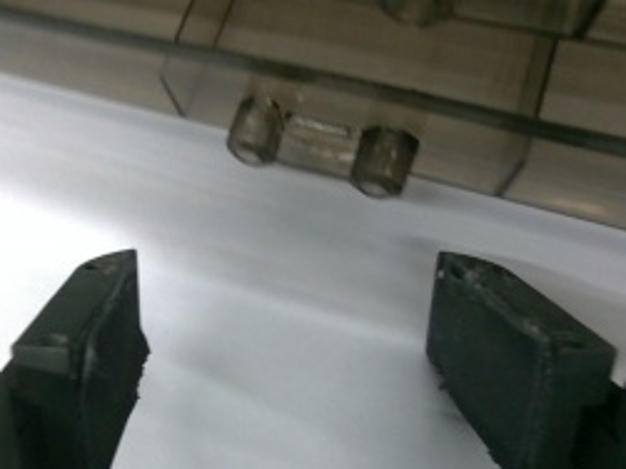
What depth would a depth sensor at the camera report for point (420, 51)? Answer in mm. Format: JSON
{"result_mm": 128}

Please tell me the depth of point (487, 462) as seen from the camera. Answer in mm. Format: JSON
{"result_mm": 107}

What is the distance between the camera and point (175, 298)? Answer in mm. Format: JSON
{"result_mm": 119}

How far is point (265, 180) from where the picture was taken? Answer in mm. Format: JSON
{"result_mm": 125}

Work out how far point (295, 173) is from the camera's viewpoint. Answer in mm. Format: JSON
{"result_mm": 125}

